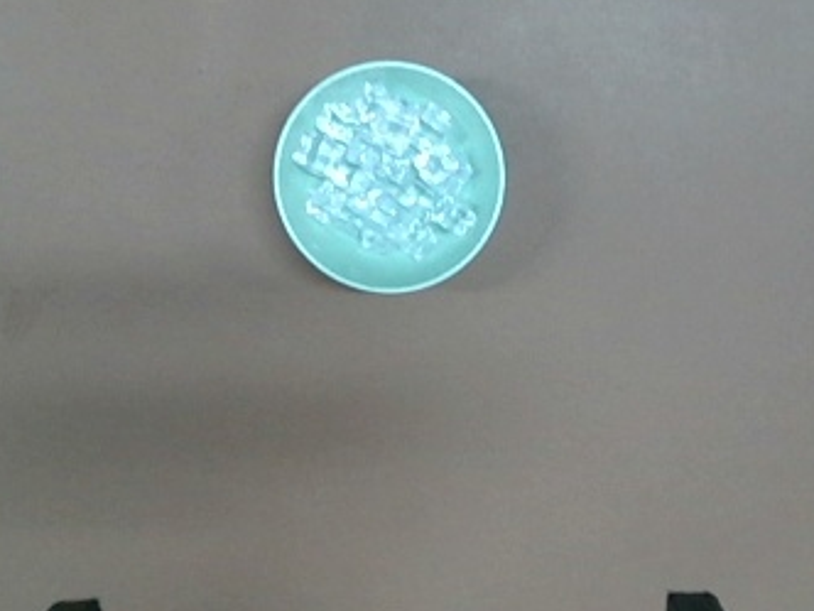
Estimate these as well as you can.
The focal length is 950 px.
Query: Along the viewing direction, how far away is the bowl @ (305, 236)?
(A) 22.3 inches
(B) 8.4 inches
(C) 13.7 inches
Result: A
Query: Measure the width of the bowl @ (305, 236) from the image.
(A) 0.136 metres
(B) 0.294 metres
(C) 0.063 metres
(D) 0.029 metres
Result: A
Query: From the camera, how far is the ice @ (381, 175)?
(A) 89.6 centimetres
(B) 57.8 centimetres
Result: B
